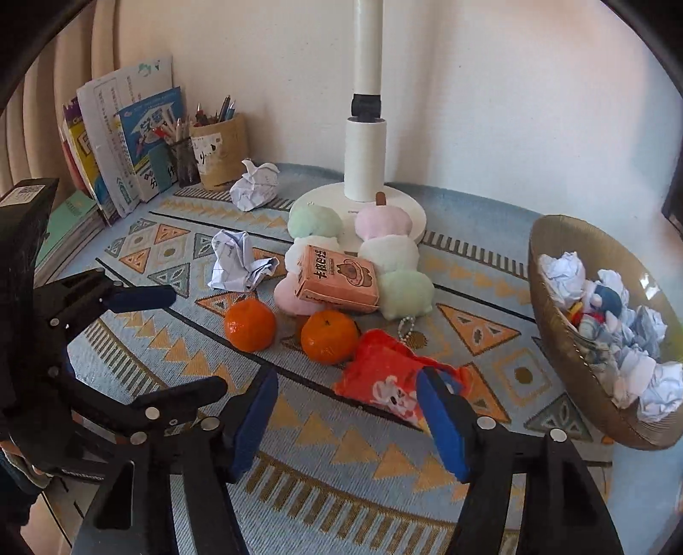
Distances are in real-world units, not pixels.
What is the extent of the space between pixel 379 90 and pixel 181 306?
0.297 meters

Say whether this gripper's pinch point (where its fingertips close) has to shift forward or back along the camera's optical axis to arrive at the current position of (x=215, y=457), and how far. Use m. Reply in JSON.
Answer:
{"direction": "back", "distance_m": 0.067}

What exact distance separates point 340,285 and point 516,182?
280 mm

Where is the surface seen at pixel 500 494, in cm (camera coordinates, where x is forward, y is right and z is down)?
(4.4, 3.9, 4.8)

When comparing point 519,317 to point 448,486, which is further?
point 519,317

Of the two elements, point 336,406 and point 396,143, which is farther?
point 396,143

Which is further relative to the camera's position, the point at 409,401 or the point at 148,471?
the point at 409,401

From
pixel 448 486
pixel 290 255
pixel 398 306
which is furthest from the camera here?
pixel 290 255

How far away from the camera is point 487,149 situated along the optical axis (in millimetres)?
251

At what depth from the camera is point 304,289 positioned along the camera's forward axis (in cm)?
17.3

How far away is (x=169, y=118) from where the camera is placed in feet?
1.079

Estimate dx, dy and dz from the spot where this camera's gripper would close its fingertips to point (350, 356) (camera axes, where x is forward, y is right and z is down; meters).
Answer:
(0.048, 0.003, 0.000)

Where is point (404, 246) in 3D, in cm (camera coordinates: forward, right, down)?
(21.4, 5.1, -4.7)

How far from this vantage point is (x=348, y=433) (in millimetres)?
153

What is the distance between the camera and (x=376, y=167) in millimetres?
268

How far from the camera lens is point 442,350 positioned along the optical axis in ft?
0.629

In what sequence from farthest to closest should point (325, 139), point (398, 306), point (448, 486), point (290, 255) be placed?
point (325, 139), point (290, 255), point (398, 306), point (448, 486)

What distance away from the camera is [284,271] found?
24.6 centimetres

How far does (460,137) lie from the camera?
0.844ft

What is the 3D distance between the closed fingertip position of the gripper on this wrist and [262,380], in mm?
45

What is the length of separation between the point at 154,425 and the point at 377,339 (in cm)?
14.3

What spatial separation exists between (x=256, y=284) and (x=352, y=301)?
0.093 metres

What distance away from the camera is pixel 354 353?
0.573ft

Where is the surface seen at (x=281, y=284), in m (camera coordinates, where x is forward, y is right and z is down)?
(0.205, -0.050, -0.015)

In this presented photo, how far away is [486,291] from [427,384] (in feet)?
0.561

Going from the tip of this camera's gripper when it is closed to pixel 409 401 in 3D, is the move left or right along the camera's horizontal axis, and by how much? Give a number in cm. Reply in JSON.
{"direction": "right", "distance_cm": 3.6}

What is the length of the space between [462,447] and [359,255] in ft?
0.583
